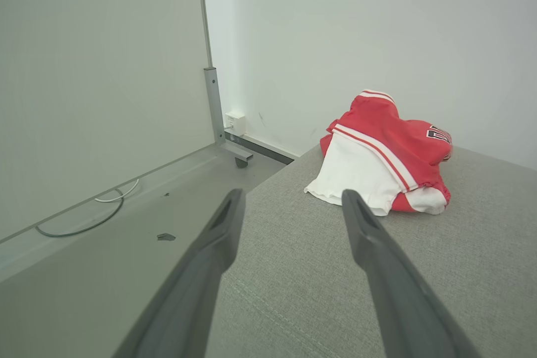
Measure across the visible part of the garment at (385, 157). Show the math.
Actual size ≈ 18.5 cm
Edges: (323, 137), (440, 175)
Apparent size = √((440 - 323)² + (175 - 137)²) = 123 px
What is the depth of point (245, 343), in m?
0.211
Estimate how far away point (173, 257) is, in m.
0.636
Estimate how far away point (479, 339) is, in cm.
19.7
